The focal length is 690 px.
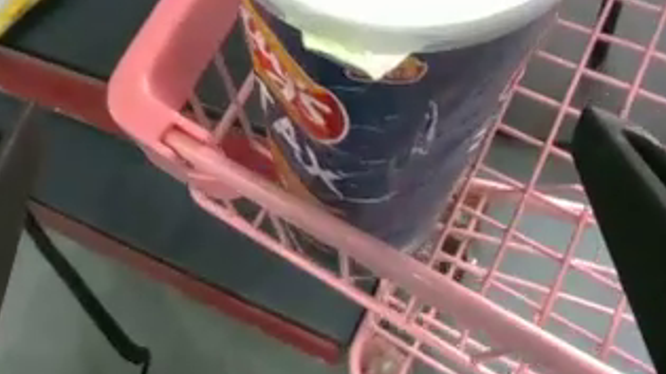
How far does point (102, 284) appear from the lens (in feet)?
3.24

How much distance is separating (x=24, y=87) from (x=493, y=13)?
50.2 cm

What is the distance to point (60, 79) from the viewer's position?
50.1cm

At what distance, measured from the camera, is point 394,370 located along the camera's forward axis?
2.632ft

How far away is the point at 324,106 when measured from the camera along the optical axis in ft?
0.45

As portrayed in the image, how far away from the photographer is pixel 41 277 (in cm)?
99.3

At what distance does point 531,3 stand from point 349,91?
1.38 inches

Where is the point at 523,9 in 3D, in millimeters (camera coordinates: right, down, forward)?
(27, -26, 104)

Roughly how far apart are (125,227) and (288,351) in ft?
0.88

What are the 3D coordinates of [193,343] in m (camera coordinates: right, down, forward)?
(-0.191, 0.212, 0.934)

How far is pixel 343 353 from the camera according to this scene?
81.0cm

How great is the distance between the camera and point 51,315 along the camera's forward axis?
3.191 feet

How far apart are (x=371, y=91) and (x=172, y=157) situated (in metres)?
0.10

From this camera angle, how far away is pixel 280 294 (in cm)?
82.5

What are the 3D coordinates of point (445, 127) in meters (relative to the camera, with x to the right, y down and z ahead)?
(0.022, -0.012, 0.146)

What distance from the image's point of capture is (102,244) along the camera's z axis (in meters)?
0.92
